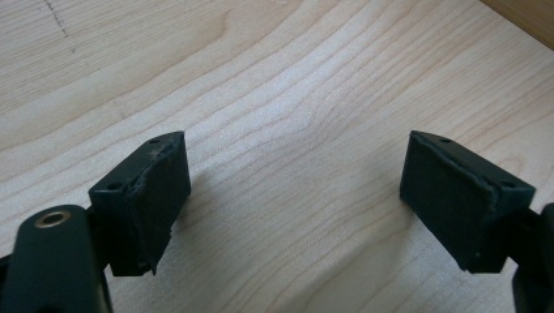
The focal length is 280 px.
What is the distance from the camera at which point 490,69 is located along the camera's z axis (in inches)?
4.93

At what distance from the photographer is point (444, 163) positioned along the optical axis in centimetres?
7.3

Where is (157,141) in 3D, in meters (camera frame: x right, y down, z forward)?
(-0.035, -0.005, 0.084)

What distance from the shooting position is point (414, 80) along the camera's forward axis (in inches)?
4.81

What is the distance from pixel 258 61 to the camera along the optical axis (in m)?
0.13

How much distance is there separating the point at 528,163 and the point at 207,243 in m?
0.12

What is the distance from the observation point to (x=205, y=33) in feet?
0.44

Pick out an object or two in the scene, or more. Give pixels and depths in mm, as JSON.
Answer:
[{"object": "box", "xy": [521, 16], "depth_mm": 132}]

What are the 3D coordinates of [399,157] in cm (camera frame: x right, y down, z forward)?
(4.6, 0.0, 10.7)

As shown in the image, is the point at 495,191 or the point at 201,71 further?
the point at 201,71

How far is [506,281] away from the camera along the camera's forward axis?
0.09 meters

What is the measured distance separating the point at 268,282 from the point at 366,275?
31mm

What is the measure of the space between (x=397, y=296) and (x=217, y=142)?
0.08m

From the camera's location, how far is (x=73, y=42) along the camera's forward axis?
0.426 feet

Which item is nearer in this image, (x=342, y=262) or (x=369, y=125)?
(x=342, y=262)

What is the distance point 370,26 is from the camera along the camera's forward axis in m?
0.14

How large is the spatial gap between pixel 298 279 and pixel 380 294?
2.6cm

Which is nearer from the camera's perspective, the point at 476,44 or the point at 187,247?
the point at 187,247
